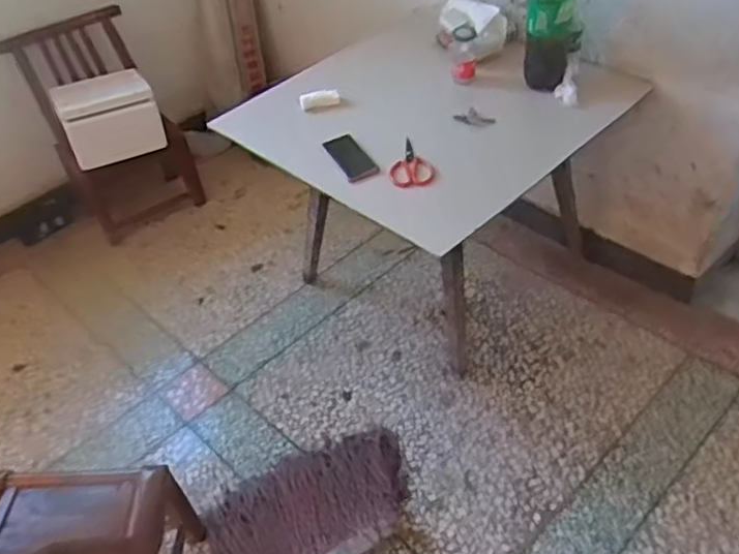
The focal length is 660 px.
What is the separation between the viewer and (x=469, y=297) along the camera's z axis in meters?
1.910

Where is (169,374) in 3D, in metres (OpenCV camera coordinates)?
(-0.554, 0.271, 1.815)

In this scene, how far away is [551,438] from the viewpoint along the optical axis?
159.0cm

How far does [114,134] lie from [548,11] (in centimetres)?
131.0

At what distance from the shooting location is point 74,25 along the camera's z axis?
2.048m

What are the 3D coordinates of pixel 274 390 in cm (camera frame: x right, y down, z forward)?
(-25.2, 30.2, 175.0)

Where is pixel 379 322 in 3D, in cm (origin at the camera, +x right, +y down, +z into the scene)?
(2.8, 13.2, 188.2)

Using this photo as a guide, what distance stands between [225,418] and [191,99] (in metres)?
1.326

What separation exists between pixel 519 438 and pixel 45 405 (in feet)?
4.142

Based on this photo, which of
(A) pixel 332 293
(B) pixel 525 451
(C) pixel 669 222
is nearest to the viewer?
(B) pixel 525 451

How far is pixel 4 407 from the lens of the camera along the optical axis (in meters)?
1.737

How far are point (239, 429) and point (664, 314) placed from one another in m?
1.177

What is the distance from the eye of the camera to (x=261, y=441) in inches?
64.57

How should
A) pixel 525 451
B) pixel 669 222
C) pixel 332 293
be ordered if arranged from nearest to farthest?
pixel 525 451 → pixel 669 222 → pixel 332 293

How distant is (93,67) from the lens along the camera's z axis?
7.025ft

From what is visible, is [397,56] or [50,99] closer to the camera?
[397,56]

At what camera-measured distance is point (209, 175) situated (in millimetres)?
2333

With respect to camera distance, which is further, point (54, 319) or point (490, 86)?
point (54, 319)

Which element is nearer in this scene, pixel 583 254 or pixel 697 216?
pixel 697 216

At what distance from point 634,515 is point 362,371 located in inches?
28.94

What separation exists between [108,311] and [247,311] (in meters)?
0.450

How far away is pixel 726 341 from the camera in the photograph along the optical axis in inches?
67.04

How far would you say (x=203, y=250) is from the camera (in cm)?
217.7
